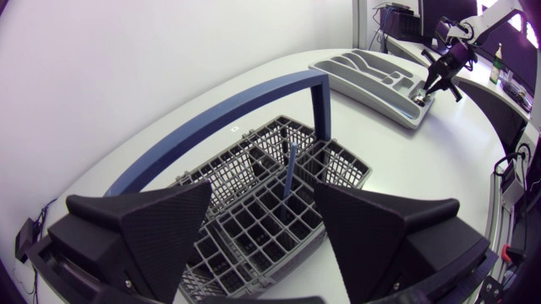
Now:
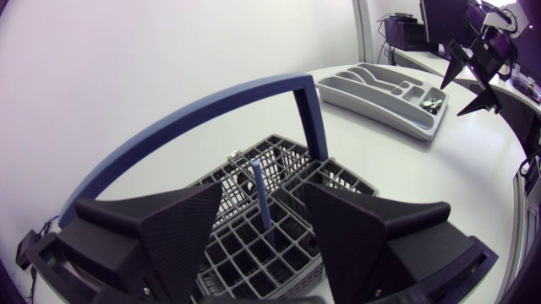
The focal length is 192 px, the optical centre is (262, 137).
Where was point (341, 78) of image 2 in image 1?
[335, 63]
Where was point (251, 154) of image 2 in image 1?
[263, 132]
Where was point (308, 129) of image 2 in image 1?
[317, 115]
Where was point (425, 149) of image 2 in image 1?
[410, 136]
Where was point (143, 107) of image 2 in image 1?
[141, 83]
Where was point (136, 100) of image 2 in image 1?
[134, 76]
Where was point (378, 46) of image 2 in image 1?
[372, 31]
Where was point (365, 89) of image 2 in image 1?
[358, 75]
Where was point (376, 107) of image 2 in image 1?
[368, 94]
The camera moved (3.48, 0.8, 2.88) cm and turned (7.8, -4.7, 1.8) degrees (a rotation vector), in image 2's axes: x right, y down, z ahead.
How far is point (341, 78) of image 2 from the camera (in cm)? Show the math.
Same point in image 1: (335, 63)
Lens distortion: too large to triangulate
Depth: about 51.8 cm
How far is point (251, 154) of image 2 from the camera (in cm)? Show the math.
Same point in image 1: (263, 132)
Lens distortion: small
With the camera's turn undone = (263, 132) rotated by (-7.8, 4.7, -1.8) degrees = (279, 158)
Parallax in x = 279 - 251 = 28 px
Pixels from centre = 279 - 262 = 17 px
Depth = (focal length * move right - pixels from centre * move ahead) / parallax = (192 * 3.48 - 17 * 2.88) / 28 = (668.16 - 48.96) / 28 = 619.2 / 28 = 22.1 cm
